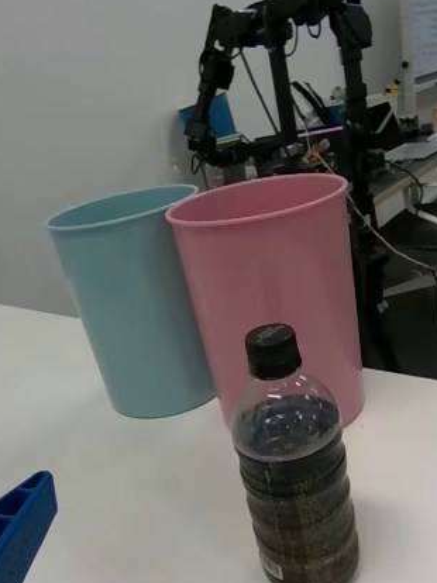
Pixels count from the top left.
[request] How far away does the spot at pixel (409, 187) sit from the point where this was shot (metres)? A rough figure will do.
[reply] 2.27 metres
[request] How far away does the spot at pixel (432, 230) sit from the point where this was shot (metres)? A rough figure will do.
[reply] 2.34 metres
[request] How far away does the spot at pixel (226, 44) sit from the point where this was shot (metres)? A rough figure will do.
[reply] 1.07 metres
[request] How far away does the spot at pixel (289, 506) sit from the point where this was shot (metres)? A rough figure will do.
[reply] 0.32 metres
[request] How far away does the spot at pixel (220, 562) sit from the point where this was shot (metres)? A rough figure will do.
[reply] 0.40 metres
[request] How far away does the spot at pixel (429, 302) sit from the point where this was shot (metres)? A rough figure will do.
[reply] 2.63 metres
